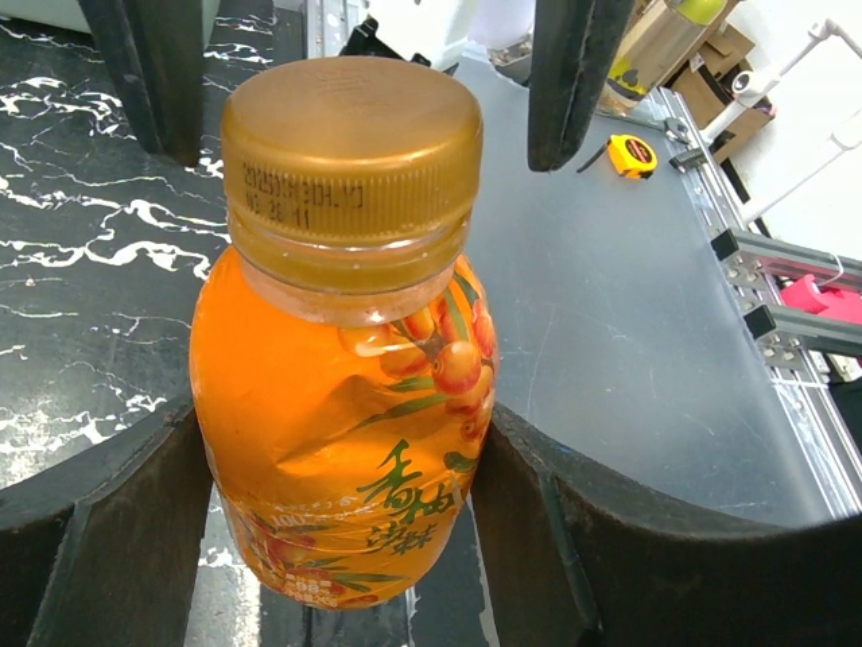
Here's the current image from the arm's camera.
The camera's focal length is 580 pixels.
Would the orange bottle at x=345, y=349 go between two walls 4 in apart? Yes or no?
Yes.
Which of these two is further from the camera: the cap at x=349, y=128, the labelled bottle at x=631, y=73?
Probably the labelled bottle.
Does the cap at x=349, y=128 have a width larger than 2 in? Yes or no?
No.
